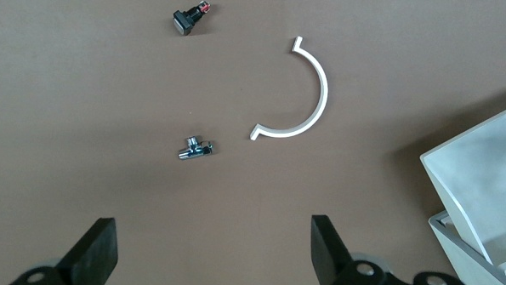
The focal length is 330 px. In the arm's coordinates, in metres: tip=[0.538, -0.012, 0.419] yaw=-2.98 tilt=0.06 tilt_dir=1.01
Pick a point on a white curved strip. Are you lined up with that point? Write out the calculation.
White curved strip: pixel (259, 129)
Going straight down, the gripper lands at: (240, 102)
Gap right in the image ~ 0.034 m
Gap up in the image ~ -0.046 m
Image right, in the arm's axes = (cos(yaw), sin(yaw)) = (cos(-2.98), sin(-2.98)) = (-0.987, -0.161)
Image up, in the arm's axes = (-sin(yaw), cos(yaw)) = (0.161, -0.987)
Move = gap right * image right + gap up * image up = 0.034 * (-0.987, -0.161) + (-0.046) * (0.161, -0.987) = (-0.041, 0.040) m
Goal = tip + move = (0.538, -0.012) + (-0.041, 0.040) = (0.497, 0.028) m
Distance to move = sqrt((-0.041)**2 + 0.040**2) = 0.057 m
Lined up (within 0.02 m)? 0.057 >= 0.02, so no
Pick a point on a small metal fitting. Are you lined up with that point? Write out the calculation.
Small metal fitting: pixel (196, 148)
Going straight down, the gripper lands at: (240, 102)
Gap right in the image ~ -0.077 m
Gap up in the image ~ -0.079 m
Image right, in the arm's axes = (cos(yaw), sin(yaw)) = (cos(-2.98), sin(-2.98)) = (-0.987, -0.161)
Image up, in the arm's axes = (-sin(yaw), cos(yaw)) = (0.161, -0.987)
Move = gap right * image right + gap up * image up = -0.077 * (-0.987, -0.161) + (-0.079) * (0.161, -0.987) = (0.063, 0.090) m
Goal = tip + move = (0.538, -0.012) + (0.063, 0.090) = (0.601, 0.078) m
Distance to move = sqrt(0.063**2 + 0.090**2) = 0.110 m
Lined up (within 0.02 m)? 0.110 >= 0.02, so no
